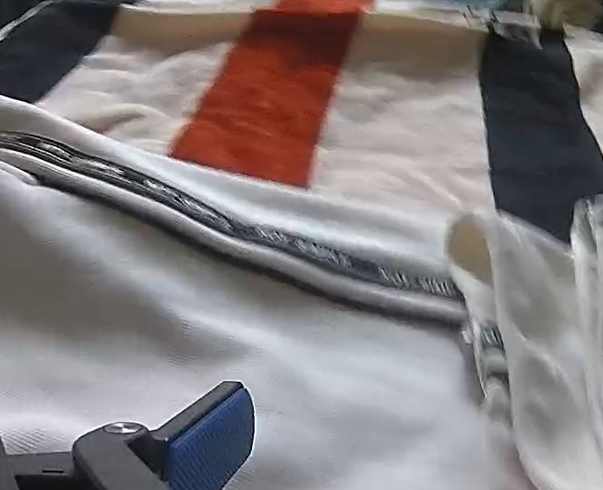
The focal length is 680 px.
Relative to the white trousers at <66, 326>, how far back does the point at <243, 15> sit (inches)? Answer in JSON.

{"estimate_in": 13.5}

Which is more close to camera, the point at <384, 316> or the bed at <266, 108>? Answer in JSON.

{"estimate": "point at <384, 316>"}

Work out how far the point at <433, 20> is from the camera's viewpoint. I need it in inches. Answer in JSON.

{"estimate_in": 24.5}

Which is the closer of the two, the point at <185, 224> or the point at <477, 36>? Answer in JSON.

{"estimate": "point at <185, 224>"}

